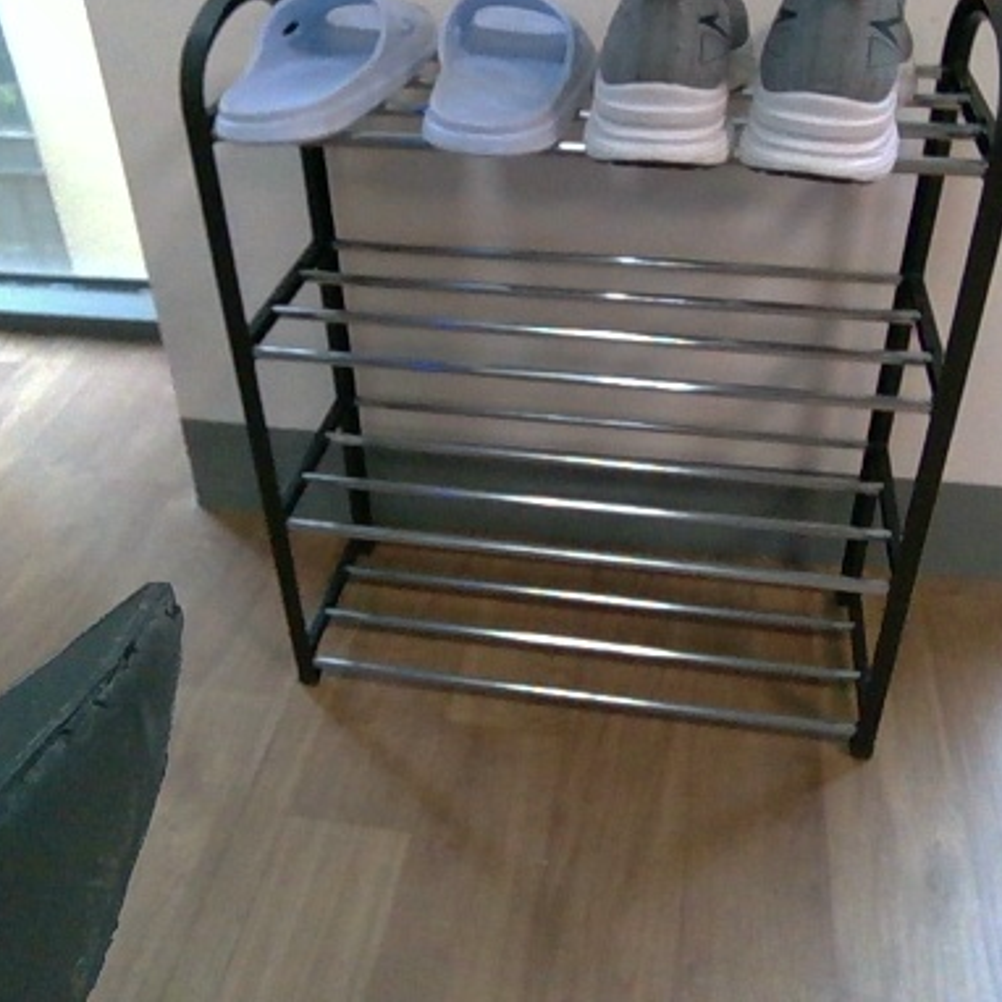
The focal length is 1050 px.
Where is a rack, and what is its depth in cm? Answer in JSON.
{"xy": [536, 544], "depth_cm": 106.7}
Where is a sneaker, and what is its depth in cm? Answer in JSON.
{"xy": [832, 90], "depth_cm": 55.4}
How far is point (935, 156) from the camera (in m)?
0.665
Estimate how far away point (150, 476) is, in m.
1.220
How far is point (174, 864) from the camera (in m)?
0.800
